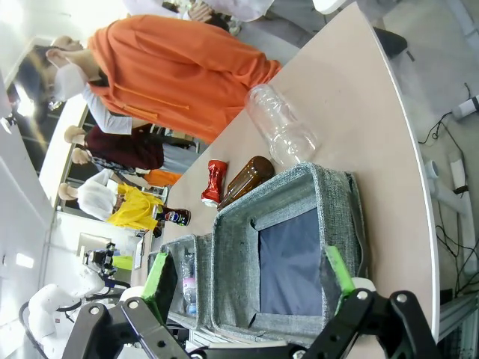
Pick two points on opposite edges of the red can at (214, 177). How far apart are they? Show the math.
Physical size ≈ 12.5 cm
Opposite edges: (209, 206), (218, 160)
Apparent size = √((218 - 209)² + (206 - 160)²) = 47 px
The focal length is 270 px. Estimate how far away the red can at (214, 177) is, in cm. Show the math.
Distance = focal length × physical size / apparent size = 270 × 12.5 / 47 = 71.8 cm
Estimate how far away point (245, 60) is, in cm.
72.3
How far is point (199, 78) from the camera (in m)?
0.747
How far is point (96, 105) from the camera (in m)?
1.064
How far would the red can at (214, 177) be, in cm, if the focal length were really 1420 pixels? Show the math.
Distance = focal length × physical size / apparent size = 1420 × 12.5 / 47 = 377.7 cm
